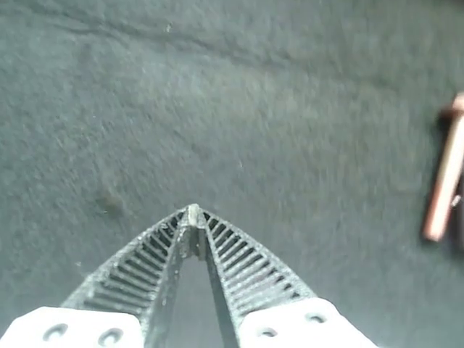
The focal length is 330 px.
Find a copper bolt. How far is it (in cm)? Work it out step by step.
Pixel: (450, 168)
Endpoints: (436, 241), (460, 93)
Apparent span = sqrt((460 - 436)^2 + (241 - 93)^2) = 150 px
Physical span: about 7.5 cm
Depth = focal length * physical span / apparent span = 330 * 7.5 / 150 = 16.5 cm
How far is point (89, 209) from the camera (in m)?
0.143
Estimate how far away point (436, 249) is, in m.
0.151
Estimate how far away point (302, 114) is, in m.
0.160
